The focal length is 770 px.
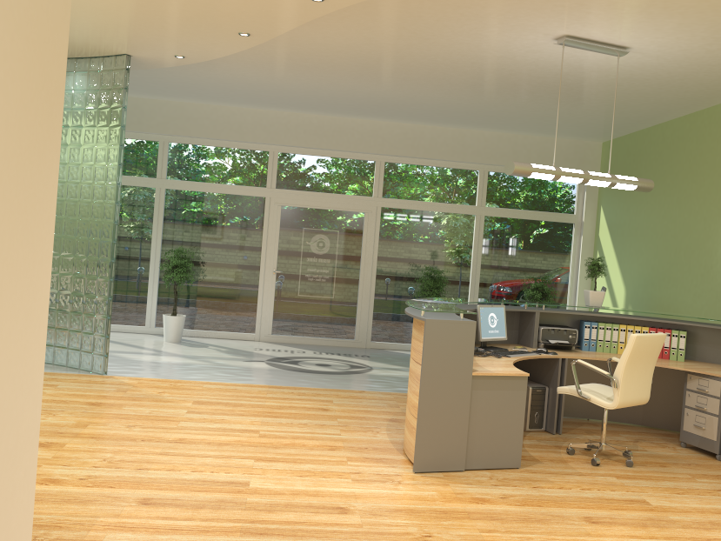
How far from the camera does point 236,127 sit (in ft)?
38.0

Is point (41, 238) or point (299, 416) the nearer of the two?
point (41, 238)

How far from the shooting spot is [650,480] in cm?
562

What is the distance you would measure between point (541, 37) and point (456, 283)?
229 inches

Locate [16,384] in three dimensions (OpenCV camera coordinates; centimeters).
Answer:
(-119, 40, 271)

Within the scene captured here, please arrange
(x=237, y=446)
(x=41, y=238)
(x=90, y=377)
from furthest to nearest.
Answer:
(x=90, y=377) > (x=237, y=446) > (x=41, y=238)

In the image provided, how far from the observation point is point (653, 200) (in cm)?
1017

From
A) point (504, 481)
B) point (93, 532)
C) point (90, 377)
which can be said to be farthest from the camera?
point (90, 377)

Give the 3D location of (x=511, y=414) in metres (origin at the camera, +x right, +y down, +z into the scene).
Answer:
(1.11, 1.05, 5.63)

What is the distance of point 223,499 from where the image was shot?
4.55m

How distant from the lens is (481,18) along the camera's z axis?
6.32 meters

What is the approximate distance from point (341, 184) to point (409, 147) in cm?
119

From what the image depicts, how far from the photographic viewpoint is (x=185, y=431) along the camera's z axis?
605cm

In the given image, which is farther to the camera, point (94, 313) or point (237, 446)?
point (94, 313)

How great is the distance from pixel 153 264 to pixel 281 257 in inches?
75.2

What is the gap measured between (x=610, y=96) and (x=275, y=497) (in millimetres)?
6329

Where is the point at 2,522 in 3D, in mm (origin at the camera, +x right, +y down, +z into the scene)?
(-1222, 859, 2675)

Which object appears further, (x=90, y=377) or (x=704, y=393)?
(x=90, y=377)

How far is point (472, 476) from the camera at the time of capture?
213 inches

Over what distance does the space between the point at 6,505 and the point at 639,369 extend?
469 centimetres

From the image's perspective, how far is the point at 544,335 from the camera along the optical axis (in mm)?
7374

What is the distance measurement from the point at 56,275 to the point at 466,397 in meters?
5.14

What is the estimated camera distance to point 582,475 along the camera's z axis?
563 cm
